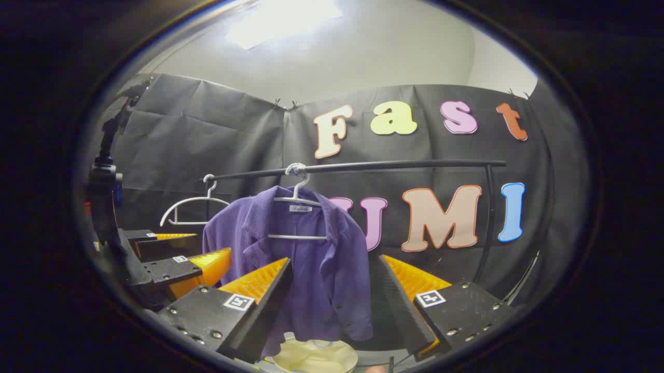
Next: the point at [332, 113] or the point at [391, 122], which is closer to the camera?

point at [391, 122]

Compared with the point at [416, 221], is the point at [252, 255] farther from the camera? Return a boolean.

false

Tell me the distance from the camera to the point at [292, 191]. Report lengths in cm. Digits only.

38.0

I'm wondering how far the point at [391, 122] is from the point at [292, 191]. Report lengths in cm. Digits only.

65.3

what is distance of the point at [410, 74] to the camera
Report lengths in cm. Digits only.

70.1

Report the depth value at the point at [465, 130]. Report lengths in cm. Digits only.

54.3

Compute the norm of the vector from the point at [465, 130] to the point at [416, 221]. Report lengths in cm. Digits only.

55.2

